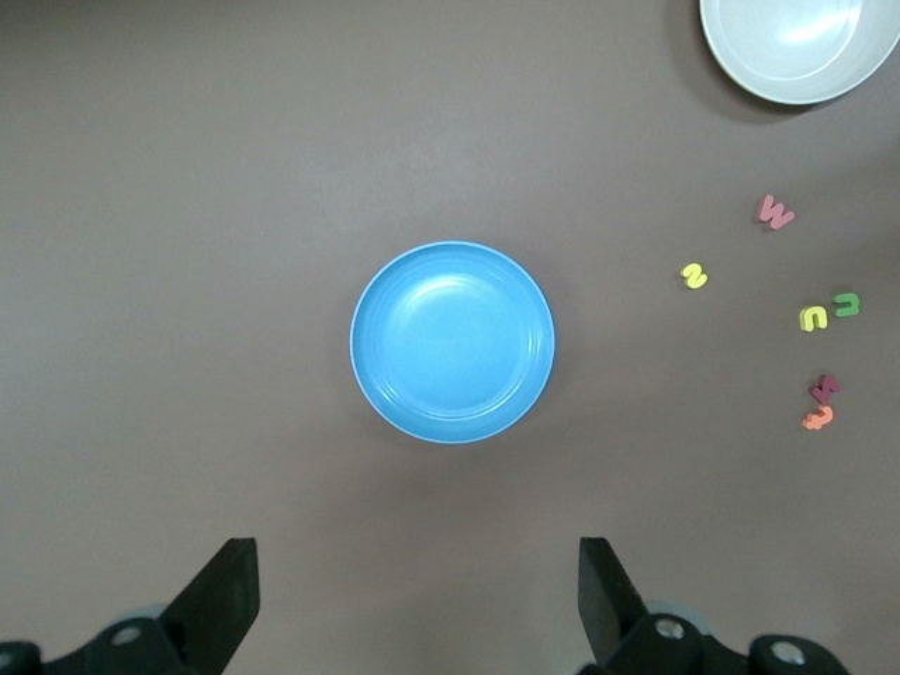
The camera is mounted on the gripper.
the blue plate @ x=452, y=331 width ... 0.196 m
